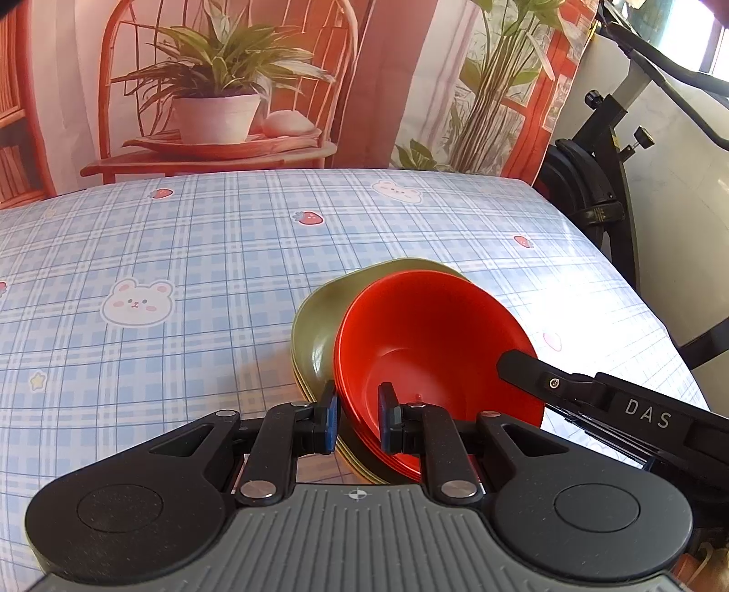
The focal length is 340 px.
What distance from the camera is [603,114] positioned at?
57.1 centimetres

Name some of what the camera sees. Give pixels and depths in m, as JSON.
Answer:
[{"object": "printed backdrop", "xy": [228, 91], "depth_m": 0.419}, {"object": "blue plaid table", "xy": [182, 273], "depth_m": 0.263}, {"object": "exercise bike", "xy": [606, 182], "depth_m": 0.624}]

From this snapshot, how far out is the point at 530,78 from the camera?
0.521 metres

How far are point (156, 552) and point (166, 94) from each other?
56.7cm

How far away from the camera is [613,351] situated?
30.4cm

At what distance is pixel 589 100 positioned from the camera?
0.590 meters

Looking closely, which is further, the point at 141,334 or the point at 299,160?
the point at 299,160

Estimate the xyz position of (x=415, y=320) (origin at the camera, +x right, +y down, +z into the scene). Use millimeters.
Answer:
(32, 7, 189)

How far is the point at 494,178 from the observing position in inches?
21.03

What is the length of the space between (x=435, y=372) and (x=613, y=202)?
765 mm

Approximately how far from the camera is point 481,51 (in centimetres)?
47.0

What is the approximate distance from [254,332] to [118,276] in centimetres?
14.3

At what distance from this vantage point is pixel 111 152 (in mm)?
415

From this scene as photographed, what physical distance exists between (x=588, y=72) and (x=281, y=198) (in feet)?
3.876

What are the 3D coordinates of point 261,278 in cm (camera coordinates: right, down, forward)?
(-8.1, -2.5, 27.5)

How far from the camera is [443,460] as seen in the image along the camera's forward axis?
0.069 meters

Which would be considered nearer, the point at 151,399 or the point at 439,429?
the point at 439,429

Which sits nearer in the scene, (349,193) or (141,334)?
(141,334)
